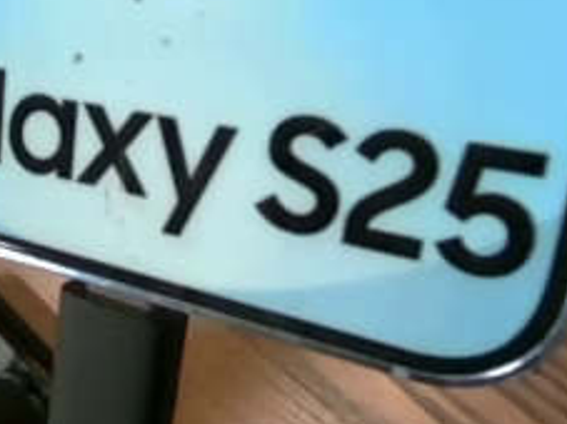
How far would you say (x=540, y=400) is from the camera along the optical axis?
29.2cm

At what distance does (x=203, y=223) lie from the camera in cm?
6.4

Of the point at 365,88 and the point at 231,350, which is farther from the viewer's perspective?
the point at 231,350

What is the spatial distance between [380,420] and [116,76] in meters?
0.278

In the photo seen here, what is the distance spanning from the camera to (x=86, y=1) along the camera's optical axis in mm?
64

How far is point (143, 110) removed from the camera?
0.064 meters

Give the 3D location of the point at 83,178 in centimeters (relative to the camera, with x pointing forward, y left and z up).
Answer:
(6.7, 1.7, 0.3)

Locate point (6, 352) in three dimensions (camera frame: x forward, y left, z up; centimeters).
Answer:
(41.1, 14.6, -7.5)

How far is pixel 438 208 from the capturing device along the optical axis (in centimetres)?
5.8

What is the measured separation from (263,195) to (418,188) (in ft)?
0.036

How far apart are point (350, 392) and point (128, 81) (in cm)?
28.1

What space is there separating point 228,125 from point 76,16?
1.6cm

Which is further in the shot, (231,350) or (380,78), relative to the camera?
(231,350)

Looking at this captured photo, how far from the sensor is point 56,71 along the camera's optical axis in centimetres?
6.6

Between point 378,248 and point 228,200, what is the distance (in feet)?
0.038

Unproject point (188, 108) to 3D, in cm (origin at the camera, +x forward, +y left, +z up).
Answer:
(6.3, 0.7, 0.8)

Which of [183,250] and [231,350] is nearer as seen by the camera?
[183,250]

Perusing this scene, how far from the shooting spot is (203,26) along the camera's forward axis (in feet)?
0.201

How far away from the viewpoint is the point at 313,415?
34.0 centimetres

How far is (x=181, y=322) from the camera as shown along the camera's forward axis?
0.079 metres
